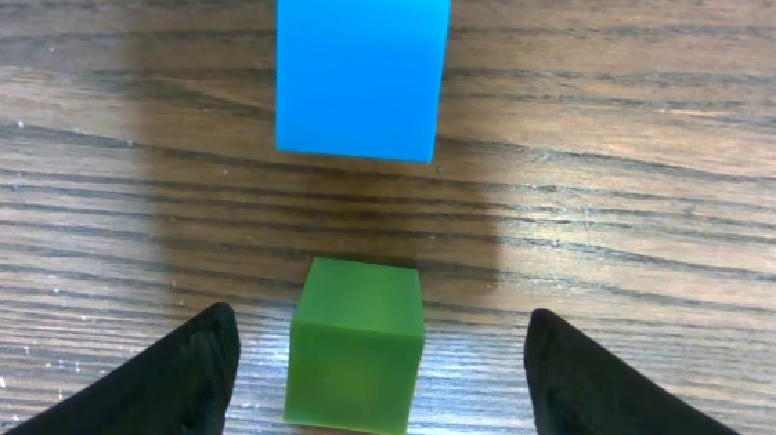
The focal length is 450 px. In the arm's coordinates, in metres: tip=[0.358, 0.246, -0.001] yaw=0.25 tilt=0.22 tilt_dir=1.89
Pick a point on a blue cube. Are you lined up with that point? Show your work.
Blue cube: at (358, 72)
Spot straight below the gripper: (379, 330)
Offset right in the image ≈ -0.004 m
Offset up in the image ≈ 0.056 m
Image right, in the arm's axes = (cos(yaw), sin(yaw)) = (cos(0.25), sin(0.25)) = (0.969, 0.247)
Image up, in the arm's axes = (-sin(yaw), cos(yaw)) = (-0.247, 0.969)
Move = offset right × image right + offset up × image up = -0.004 × (0.969, 0.247) + 0.056 × (-0.247, 0.969) = (-0.018, 0.053) m
New position = tip + move = (0.358, 0.246) + (-0.018, 0.053) = (0.340, 0.299) m
Length of the move = √((-0.018)² + 0.053²) = 0.056 m
Lined up (within 0.02 m)? 0.056 ≥ 0.02, so no
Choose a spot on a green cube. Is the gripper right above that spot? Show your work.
Green cube: at (357, 350)
Spot straight below the gripper: (379, 330)
Offset right in the image ≈ -0.003 m
Offset up in the image ≈ 0.003 m
Image right, in the arm's axes = (cos(yaw), sin(yaw)) = (cos(0.25), sin(0.25)) = (0.969, 0.247)
Image up, in the arm's axes = (-sin(yaw), cos(yaw)) = (-0.247, 0.969)
Move = offset right × image right + offset up × image up = -0.003 × (0.969, 0.247) + 0.003 × (-0.247, 0.969) = (-0.004, 0.002) m
New position = tip + move = (0.358, 0.246) + (-0.004, 0.002) = (0.354, 0.248) m
Length of the move = √((-0.004)² + 0.002²) = 0.004 m
Lined up (within 0.02 m)? 0.004 < 0.02, so yes
